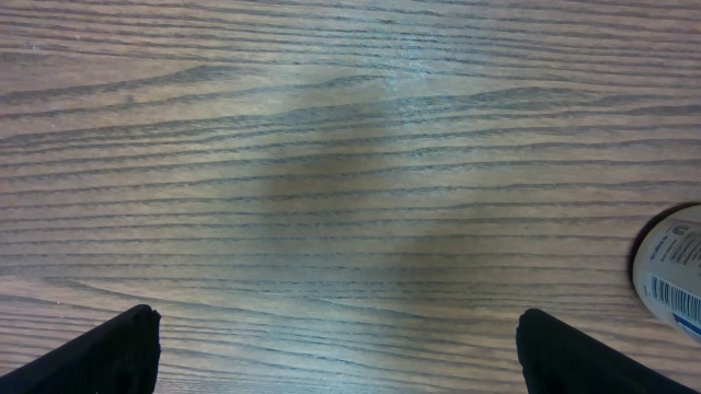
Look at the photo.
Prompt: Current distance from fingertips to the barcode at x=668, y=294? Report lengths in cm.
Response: 16.2

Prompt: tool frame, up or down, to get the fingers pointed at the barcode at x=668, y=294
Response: down

